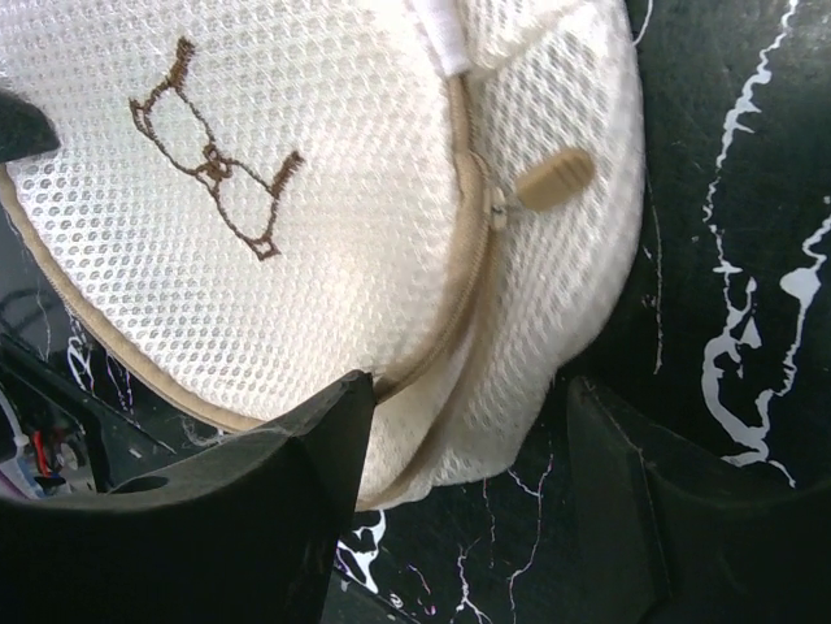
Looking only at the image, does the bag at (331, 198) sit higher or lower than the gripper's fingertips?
Higher
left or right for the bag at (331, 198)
left
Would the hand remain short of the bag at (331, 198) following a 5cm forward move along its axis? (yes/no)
No
